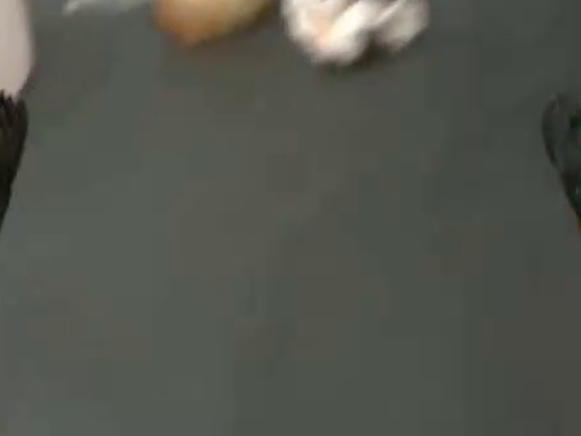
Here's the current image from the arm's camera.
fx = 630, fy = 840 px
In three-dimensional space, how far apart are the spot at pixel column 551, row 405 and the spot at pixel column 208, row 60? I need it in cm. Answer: From the spot at pixel column 551, row 405 to the spot at pixel column 208, row 60 it is 29 centimetres.
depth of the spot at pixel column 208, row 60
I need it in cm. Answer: The depth of the spot at pixel column 208, row 60 is 44 centimetres.
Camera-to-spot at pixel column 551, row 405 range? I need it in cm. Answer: The estimated depth of the spot at pixel column 551, row 405 from the camera is 23 centimetres.
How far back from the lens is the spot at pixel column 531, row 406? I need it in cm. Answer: In camera coordinates, the spot at pixel column 531, row 406 has a depth of 23 centimetres.
